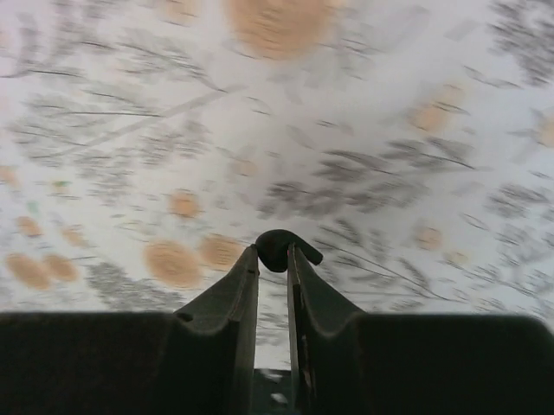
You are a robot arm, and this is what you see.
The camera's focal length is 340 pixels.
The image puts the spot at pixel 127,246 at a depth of 23.2 cm.
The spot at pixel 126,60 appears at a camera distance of 16.1 cm.
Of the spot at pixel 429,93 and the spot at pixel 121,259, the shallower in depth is the spot at pixel 429,93.
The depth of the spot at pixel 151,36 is 15.2 cm.
